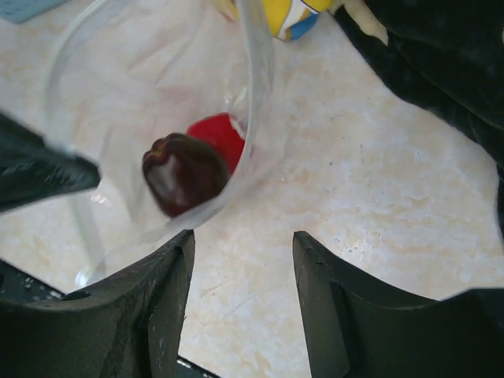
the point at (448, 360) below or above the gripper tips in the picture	below
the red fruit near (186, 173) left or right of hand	left
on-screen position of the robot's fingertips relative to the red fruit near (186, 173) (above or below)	below
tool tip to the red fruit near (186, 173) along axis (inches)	4
